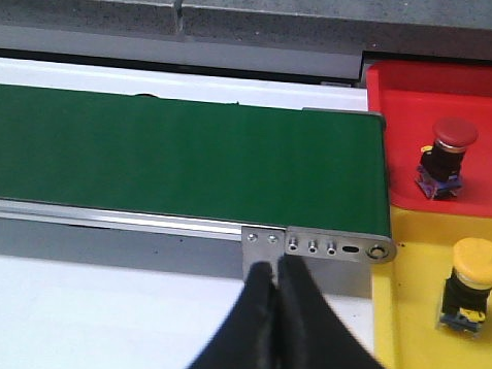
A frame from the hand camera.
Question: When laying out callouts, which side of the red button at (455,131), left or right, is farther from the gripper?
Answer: Right.

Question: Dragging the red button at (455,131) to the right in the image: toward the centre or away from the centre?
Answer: Away from the centre.

